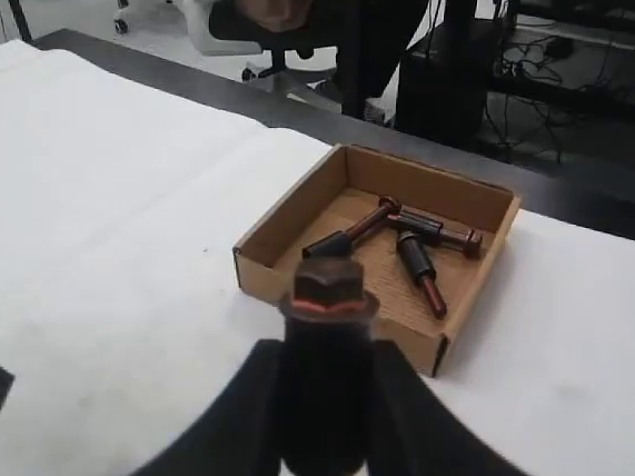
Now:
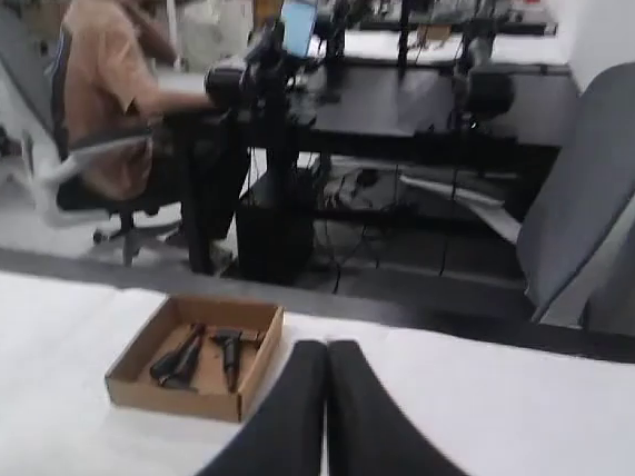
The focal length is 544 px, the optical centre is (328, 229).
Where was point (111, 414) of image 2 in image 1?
[237, 306]
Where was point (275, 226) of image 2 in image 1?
[446, 88]
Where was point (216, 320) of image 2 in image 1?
[402, 196]
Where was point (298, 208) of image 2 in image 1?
[476, 71]
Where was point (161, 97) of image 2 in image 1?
out of view
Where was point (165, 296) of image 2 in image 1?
[327, 145]
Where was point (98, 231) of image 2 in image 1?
[247, 68]
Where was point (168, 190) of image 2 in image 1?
[329, 26]
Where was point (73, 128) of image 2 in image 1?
out of view
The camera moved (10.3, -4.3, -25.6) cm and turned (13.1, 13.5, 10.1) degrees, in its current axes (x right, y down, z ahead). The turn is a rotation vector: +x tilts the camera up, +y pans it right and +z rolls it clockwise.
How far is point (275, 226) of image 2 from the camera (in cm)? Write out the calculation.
Same point in image 1: (446, 88)
Lens distortion: small
With the camera's turn undone = (446, 88) rotated by (-13.1, -13.5, -10.1) degrees = (300, 210)
Disparity in x = 300 - 275 = 25 px
Pixels from centre = 300 - 328 = -28 px
Depth = (focal length * move right - pixels from centre * move ahead) / disparity = (544 * 10.3 - (-28) * (-25.6)) / 25 = (5603.2 - 716.8) / 25 = 4886.4 / 25 = 195.5 cm
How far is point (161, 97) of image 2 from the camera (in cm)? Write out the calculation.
Same point in image 1: out of view, so can't triangulate
Estimated depth ~ 157.2 cm
